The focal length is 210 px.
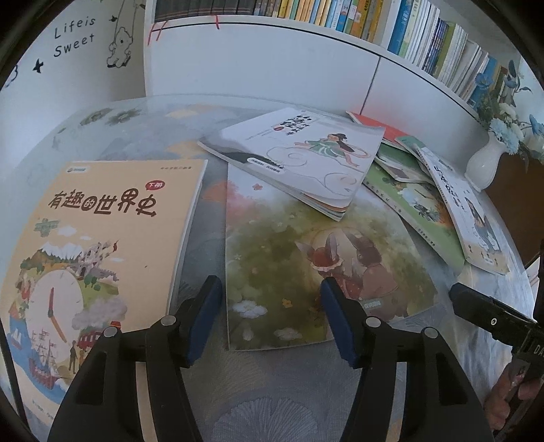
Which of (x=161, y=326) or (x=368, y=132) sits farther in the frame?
(x=368, y=132)

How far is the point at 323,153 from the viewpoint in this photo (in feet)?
0.683

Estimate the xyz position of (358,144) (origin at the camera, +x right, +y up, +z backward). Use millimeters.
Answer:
(111, 103, -229)

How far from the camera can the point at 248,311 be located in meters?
0.110

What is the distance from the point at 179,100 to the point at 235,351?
0.429 meters

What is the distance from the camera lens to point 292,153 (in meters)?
0.206

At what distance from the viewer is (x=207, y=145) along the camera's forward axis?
8.09 inches

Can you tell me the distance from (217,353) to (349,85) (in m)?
0.475

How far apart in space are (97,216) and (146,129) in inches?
7.80

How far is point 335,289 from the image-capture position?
100 millimetres

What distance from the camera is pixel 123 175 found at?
137mm

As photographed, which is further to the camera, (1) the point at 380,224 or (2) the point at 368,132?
(2) the point at 368,132

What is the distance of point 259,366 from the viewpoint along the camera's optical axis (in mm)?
92

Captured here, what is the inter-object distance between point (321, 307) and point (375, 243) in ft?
0.251

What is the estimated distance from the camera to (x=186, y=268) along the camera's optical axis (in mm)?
121

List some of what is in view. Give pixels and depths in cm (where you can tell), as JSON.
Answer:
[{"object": "orange world-history book", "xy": [101, 238], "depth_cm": 10.0}, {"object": "full bookshelf", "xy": [374, 20]}, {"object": "white book", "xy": [306, 153], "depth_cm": 20.7}]

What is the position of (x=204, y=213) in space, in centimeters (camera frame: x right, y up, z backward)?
(-4.9, 1.1, -15.2)

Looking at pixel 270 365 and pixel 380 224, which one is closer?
pixel 270 365
